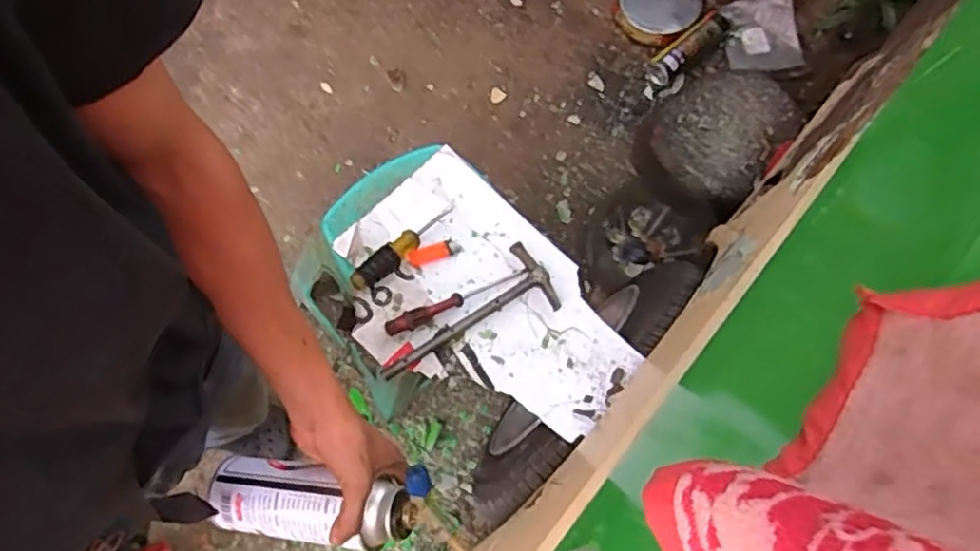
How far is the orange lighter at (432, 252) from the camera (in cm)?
93.5
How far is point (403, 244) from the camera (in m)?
0.90
